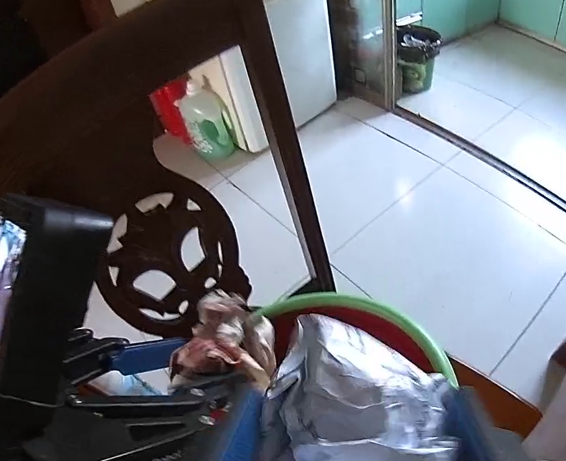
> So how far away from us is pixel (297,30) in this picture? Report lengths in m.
1.389 metres.
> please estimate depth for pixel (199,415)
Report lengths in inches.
The depth is 6.4 inches.
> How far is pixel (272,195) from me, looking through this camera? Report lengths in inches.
Roughly 58.6 inches.
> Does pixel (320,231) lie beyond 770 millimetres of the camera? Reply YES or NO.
NO
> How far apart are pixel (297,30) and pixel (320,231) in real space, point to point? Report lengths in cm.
The distance is about 114.7 centimetres.
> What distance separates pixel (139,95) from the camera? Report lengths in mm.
The camera is 336 millimetres from pixel (139,95).
